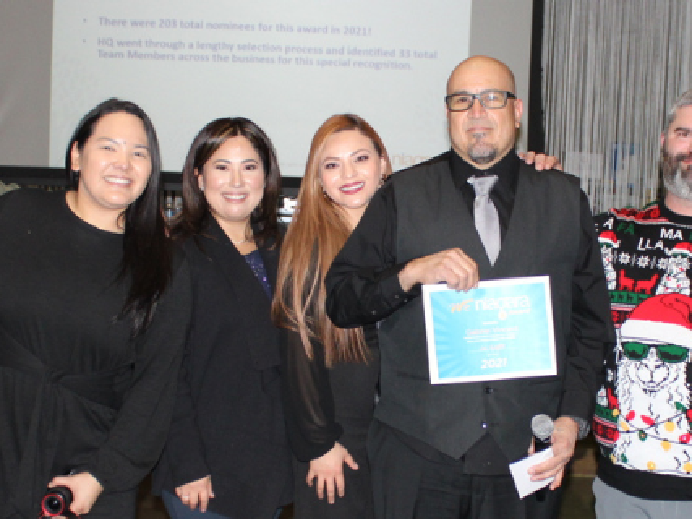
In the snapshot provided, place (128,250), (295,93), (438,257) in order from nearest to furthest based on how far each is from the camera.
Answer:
(438,257)
(128,250)
(295,93)

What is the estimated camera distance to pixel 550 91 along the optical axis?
5800mm

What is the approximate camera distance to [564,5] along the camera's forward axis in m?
5.76

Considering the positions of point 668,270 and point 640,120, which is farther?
point 640,120

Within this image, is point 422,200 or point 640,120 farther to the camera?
point 640,120

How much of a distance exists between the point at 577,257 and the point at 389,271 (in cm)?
49

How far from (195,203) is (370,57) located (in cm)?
332

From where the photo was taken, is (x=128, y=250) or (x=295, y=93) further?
(x=295, y=93)

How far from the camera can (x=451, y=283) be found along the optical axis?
191 centimetres

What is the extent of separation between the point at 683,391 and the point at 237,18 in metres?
4.42

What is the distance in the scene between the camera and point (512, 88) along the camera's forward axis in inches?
84.1

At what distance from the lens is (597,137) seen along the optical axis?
5799 mm

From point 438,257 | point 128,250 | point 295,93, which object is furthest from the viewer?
point 295,93

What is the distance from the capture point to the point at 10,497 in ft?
7.49

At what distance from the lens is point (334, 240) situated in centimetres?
239

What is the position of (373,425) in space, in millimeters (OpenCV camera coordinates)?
(76, 435, 2208)

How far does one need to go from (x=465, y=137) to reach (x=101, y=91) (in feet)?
13.8

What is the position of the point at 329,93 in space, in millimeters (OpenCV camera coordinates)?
(-95, -1109, 5674)

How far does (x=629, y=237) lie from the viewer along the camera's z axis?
2.23 meters

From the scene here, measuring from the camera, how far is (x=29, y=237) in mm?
2301

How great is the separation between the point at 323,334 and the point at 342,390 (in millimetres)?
163

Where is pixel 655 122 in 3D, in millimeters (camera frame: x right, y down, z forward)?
(2225, -990, 5787)

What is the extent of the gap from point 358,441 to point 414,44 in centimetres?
379
